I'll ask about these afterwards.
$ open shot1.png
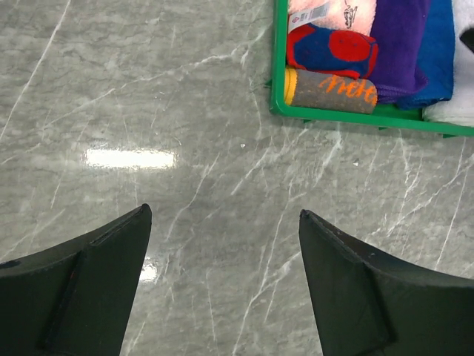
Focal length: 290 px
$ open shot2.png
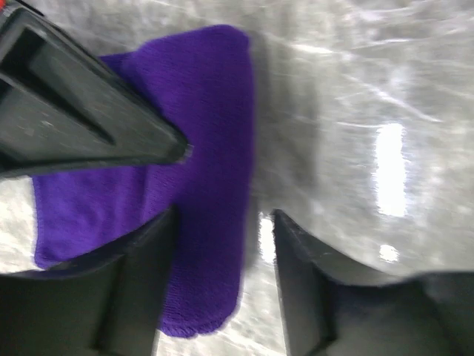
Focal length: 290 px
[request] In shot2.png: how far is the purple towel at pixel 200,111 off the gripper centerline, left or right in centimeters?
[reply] 1.1 left
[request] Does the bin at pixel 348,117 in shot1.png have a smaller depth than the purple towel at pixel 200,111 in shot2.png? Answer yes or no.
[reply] No.
